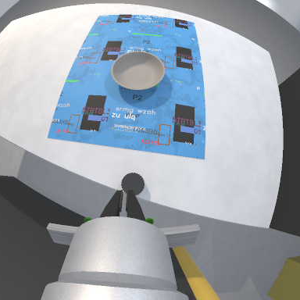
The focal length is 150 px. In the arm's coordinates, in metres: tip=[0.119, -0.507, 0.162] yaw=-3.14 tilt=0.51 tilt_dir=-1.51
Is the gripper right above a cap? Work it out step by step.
Cap: at (133, 183)
Where the gripper would land: (130, 187)
Offset right in the image ≈ 0.004 m
Offset up in the image ≈ 0.006 m
Image right, in the arm's axes = (cos(yaw), sin(yaw)) = (cos(-3.14), sin(-3.14)) = (-1.000, -0.002)
Image up, in the arm's axes = (-sin(yaw), cos(yaw)) = (0.002, -1.000)
Move = offset right × image right + offset up × image up = 0.004 × (-1.000, -0.002) + 0.006 × (0.002, -1.000) = (-0.004, -0.006) m
New position = tip + move = (0.119, -0.507) + (-0.004, -0.006) = (0.115, -0.513) m
Length of the move = √((-0.004)² + (-0.006)²) = 0.007 m
Lined up (within 0.02 m)? 0.007 < 0.02, so yes
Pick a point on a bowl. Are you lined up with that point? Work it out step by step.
Bowl: at (137, 70)
Where the gripper would land: (130, 187)
Offset right in the image ≈ 0.017 m
Offset up in the image ≈ 0.212 m
Image right, in the arm's axes = (cos(yaw), sin(yaw)) = (cos(-3.14), sin(-3.14)) = (-1.000, -0.002)
Image up, in the arm's axes = (-sin(yaw), cos(yaw)) = (0.002, -1.000)
Move = offset right × image right + offset up × image up = 0.017 × (-1.000, -0.002) + 0.212 × (0.002, -1.000) = (-0.017, -0.212) m
New position = tip + move = (0.119, -0.507) + (-0.017, -0.212) = (0.102, -0.719) m
Length of the move = √((-0.017)² + (-0.212)²) = 0.213 m
Lined up (within 0.02 m)? 0.213 ≥ 0.02, so no
